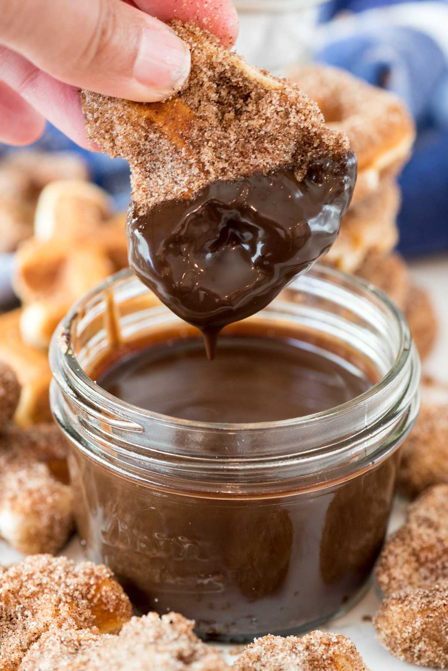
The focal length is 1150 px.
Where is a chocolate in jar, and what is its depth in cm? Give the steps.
Location: (236, 529)
Edge pixels: (226, 330), (255, 633)
Apparent size = √((255 - 226)² + (633 - 330)²) = 304 px
Real size ≈ 6.4 cm
Depth = focal length · real size / apparent size = 1150 · 6.4 / 304 = 24.2 cm
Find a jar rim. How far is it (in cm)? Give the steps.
Location: (232, 427)
Edge pixels: (52, 371), (410, 355)
Apparent size = √((410 - 52)² + (371 - 355)²) = 358 px
Real size ≈ 7.4 cm
Depth = focal length · real size / apparent size = 1150 · 7.4 / 358 = 23.8 cm
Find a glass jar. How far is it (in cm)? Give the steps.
Location: (259, 478)
Edge pixels: (74, 480), (399, 451)
Apparent size = √((399 - 74)² + (480 - 451)²) = 326 px
Real size ≈ 6.7 cm
Depth = focal length · real size / apparent size = 1150 · 6.7 / 326 = 23.6 cm
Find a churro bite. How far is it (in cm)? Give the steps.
Location: (225, 186)
Edge pixels: (195, 27), (246, 315)
Apparent size = √((246 - 195)² + (315 - 27)²) = 292 px
Real size ≈ 5.6 cm
Depth = focal length · real size / apparent size = 1150 · 5.6 / 292 = 22.1 cm
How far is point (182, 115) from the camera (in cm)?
21.8
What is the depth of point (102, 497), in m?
0.241
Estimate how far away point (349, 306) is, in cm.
28.0
